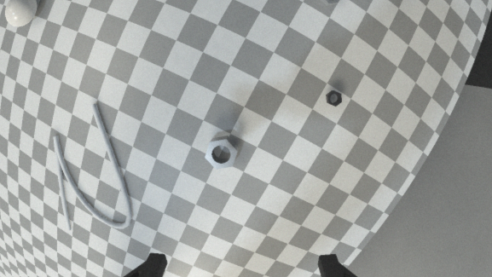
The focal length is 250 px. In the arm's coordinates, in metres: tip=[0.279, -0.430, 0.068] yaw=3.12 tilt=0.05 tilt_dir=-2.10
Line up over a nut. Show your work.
Nut: at (218, 160)
Where the gripper would land: (244, 181)
Gap right in the picture ~ -0.023 m
Gap up in the picture ~ 0.025 m
Picture right, in the arm's axes = (cos(yaw), sin(yaw)) = (cos(3.12), sin(3.12)) = (-1.000, 0.022)
Picture up, in the arm's axes = (-sin(yaw), cos(yaw)) = (-0.022, -1.000)
Move = gap right * picture right + gap up * picture up = -0.023 * (-1.000, 0.022) + 0.025 * (-0.022, -1.000) = (0.022, -0.026) m
New position = tip + move = (0.279, -0.430) + (0.022, -0.026) = (0.301, -0.456) m
Length of the move = sqrt(0.022**2 + (-0.026)**2) = 0.034 m
Already lined up (within 0.02 m)? 0.034 >= 0.02, so no
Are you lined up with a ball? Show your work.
Ball: at (24, 10)
Where the gripper would land: (244, 181)
Gap right in the picture ~ -0.228 m
Gap up in the picture ~ 0.200 m
Picture right, in the arm's axes = (cos(yaw), sin(yaw)) = (cos(3.12), sin(3.12)) = (-1.000, 0.022)
Picture up, in the arm's axes = (-sin(yaw), cos(yaw)) = (-0.022, -1.000)
Move = gap right * picture right + gap up * picture up = -0.228 * (-1.000, 0.022) + 0.200 * (-0.022, -1.000) = (0.224, -0.205) m
New position = tip + move = (0.279, -0.430) + (0.224, -0.205) = (0.503, -0.635) m
Length of the move = sqrt(0.224**2 + (-0.205)**2) = 0.304 m
Lined up (within 0.02 m)? 0.304 >= 0.02, so no
